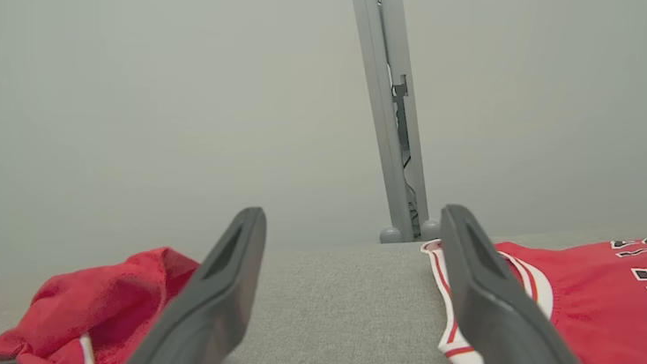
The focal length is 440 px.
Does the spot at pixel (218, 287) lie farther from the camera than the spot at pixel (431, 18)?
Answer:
No.
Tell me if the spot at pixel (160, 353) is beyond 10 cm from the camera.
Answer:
No.
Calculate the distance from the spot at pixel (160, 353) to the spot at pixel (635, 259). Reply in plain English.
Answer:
Between the spot at pixel (160, 353) and the spot at pixel (635, 259), the distance is 36 cm.
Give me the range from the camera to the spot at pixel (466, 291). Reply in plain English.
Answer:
Looking through the camera, the spot at pixel (466, 291) is about 8 cm away.
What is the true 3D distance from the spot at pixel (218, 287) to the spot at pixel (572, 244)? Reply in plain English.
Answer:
The spot at pixel (572, 244) lies at a distance from the spot at pixel (218, 287) of about 41 cm.
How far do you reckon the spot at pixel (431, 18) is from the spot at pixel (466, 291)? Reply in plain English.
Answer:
The 3D distance between the spot at pixel (431, 18) and the spot at pixel (466, 291) comes to 63 cm.
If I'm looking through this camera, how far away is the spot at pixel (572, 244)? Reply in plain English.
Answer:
The z-distance from the camera to the spot at pixel (572, 244) is 41 cm.
